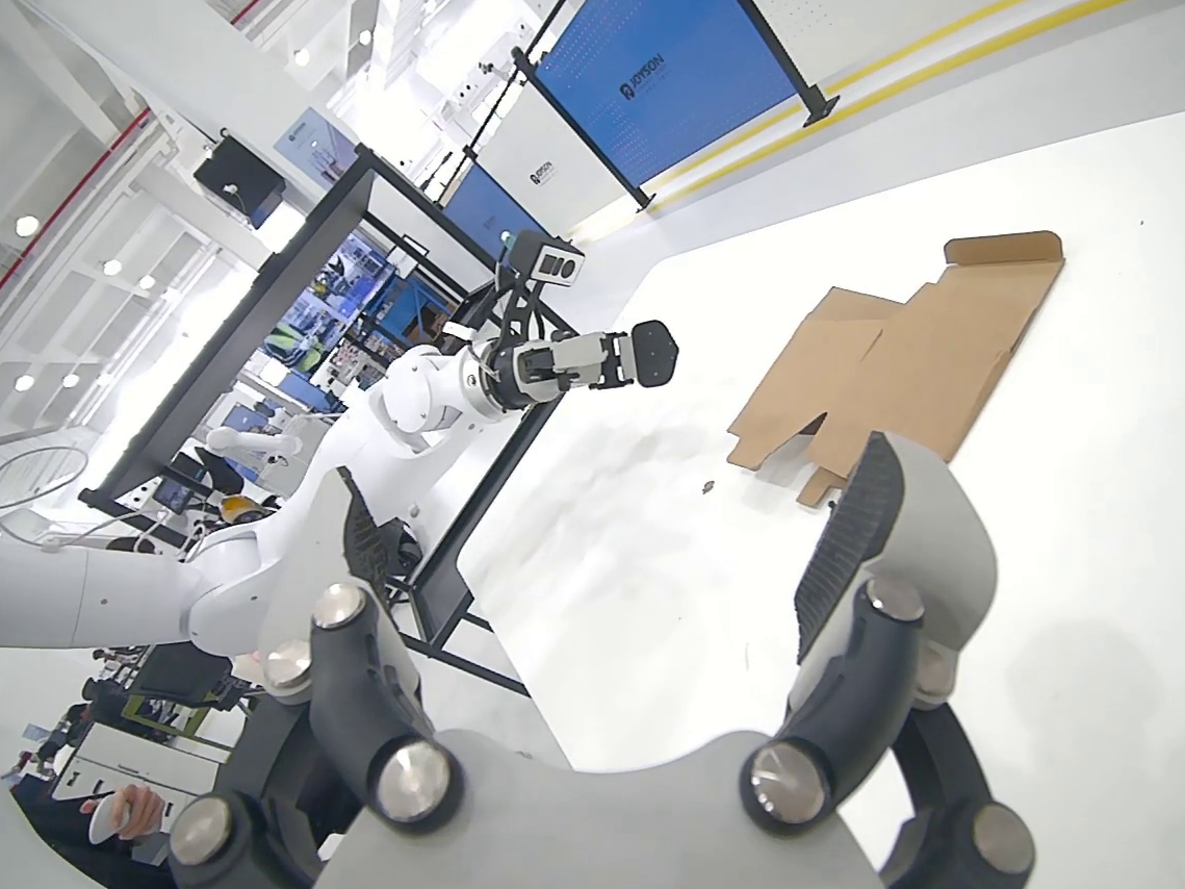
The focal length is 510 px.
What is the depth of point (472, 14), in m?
4.343
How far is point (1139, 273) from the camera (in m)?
0.273
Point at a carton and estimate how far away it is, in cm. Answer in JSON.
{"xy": [910, 359], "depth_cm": 33.1}
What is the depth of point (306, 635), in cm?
8.2
